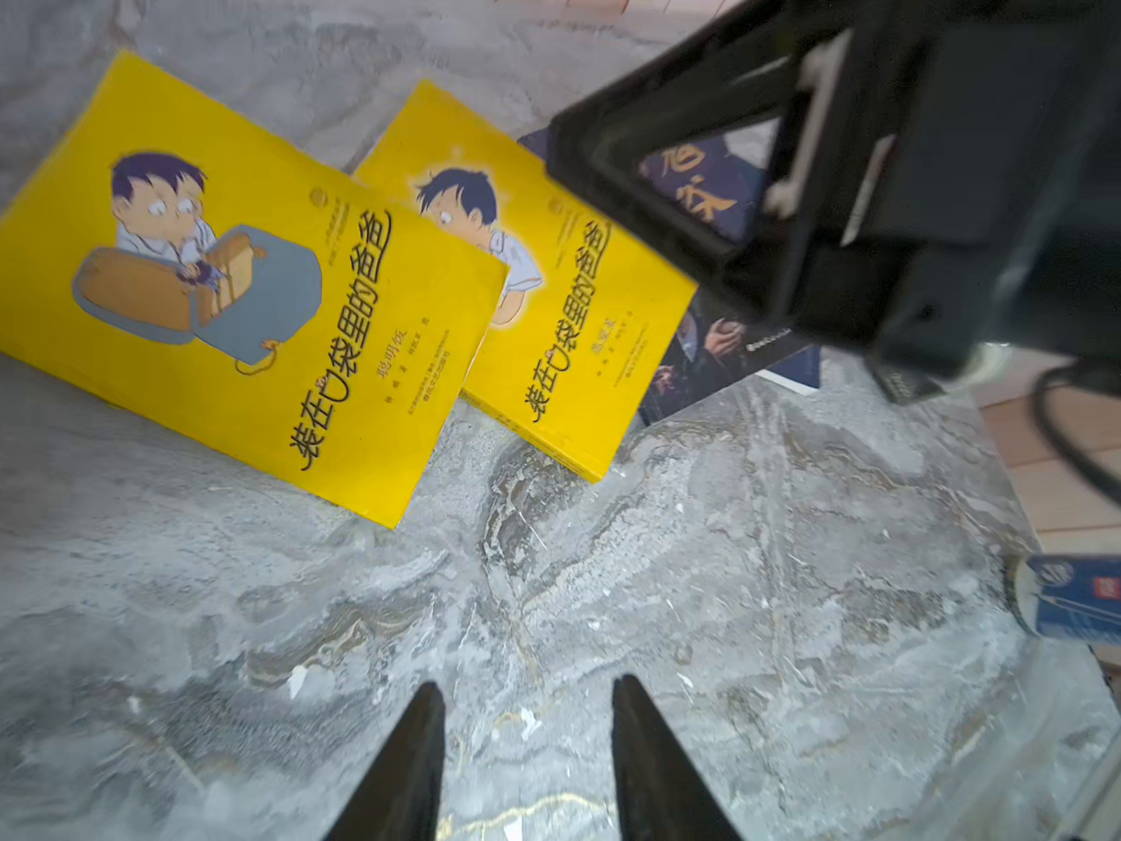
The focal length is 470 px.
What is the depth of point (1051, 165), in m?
0.070
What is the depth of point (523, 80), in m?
0.356
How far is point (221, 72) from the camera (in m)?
0.278
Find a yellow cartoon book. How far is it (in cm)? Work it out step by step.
Location: (188, 270)
Edges: (164, 425), (293, 147)
Span in the image = sqrt((293 - 164)**2 + (425 - 147)**2) = 306 px
Physical span ~ 14.4 cm
Depth = focal length * physical span / span in the image = 470 * 14.4 / 306 = 22.1 cm
